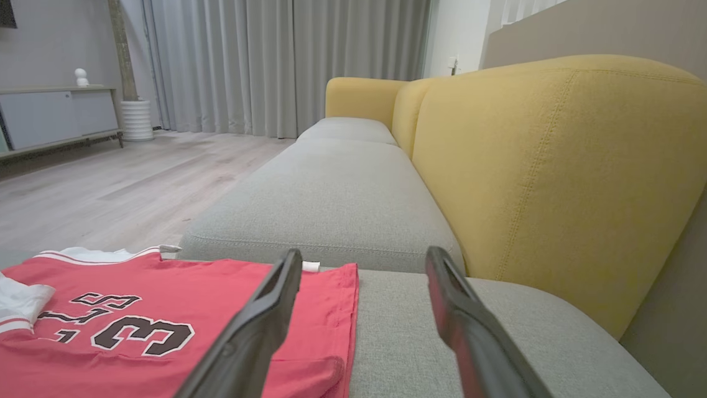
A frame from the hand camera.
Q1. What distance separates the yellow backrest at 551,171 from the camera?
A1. 0.45 m.

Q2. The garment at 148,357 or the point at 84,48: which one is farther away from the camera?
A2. The point at 84,48.

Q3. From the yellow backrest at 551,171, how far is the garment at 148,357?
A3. 0.53 m.

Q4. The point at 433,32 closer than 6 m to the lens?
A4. Yes.

